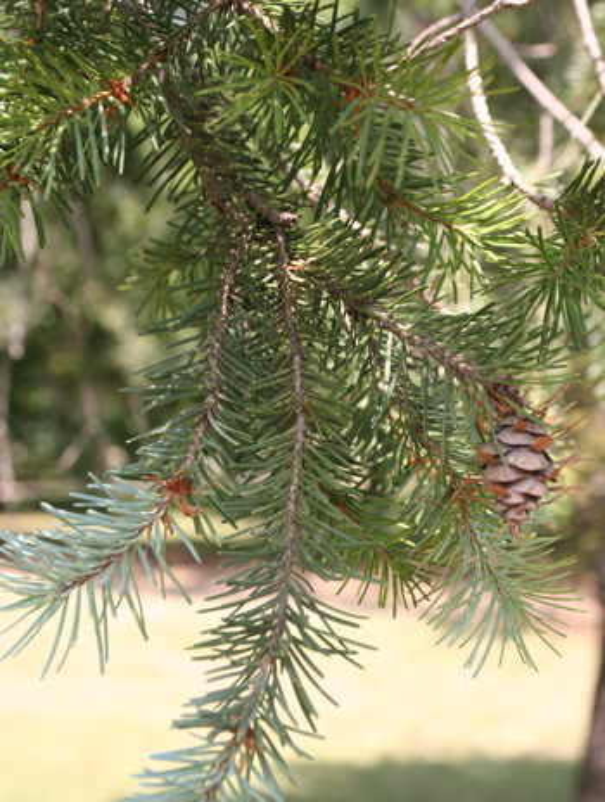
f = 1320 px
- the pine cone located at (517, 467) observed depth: 60.5 cm
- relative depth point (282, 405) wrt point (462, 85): 9.3 cm
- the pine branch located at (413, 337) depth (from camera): 63.0 cm
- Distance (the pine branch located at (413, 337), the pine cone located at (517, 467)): 8.0 cm
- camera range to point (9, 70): 63.1 cm
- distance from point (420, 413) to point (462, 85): 17.5 cm
